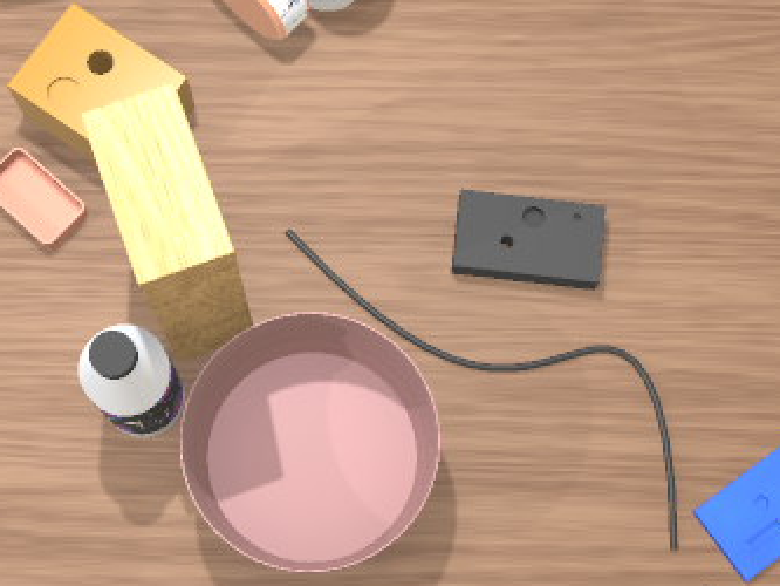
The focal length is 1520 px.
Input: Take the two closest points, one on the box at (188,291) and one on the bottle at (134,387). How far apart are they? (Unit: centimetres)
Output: 0.7 centimeters
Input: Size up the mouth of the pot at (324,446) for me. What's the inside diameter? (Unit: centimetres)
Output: 17.6 centimeters
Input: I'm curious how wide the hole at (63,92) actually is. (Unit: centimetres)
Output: 2.5 centimeters
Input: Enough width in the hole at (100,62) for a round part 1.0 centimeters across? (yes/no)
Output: yes
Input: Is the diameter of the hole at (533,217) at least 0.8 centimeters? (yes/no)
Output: yes
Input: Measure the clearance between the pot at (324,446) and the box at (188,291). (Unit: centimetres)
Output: 1.2 centimeters
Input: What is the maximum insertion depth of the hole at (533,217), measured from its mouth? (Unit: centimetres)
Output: 0.8 centimeters
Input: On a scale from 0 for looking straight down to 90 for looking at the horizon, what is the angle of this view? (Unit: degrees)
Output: 14 deg
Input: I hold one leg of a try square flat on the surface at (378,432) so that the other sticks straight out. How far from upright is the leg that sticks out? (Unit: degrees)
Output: 0 deg
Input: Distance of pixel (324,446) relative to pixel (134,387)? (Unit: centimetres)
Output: 18.3 centimeters
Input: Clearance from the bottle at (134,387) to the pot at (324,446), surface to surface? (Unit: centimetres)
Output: 1.4 centimeters
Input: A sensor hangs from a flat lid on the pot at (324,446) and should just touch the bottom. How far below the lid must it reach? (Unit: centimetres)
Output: 8.5 centimeters
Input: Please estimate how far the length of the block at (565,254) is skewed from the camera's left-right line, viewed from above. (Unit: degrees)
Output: 6 deg
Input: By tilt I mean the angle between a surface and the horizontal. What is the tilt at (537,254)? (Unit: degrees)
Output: 0 deg
